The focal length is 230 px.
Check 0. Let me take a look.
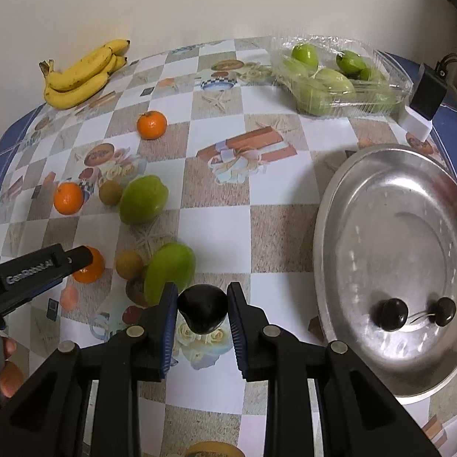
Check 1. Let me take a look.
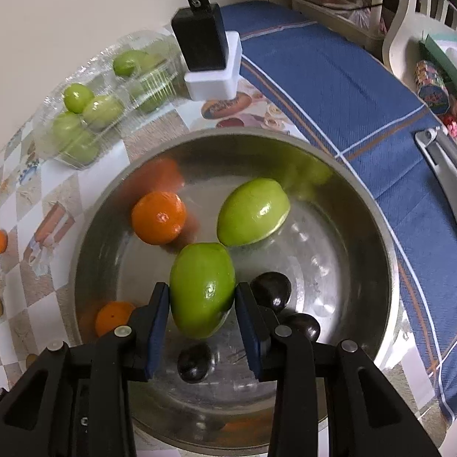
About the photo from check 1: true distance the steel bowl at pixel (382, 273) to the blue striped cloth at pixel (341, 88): 20 cm
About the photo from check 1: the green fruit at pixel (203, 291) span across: 3 cm
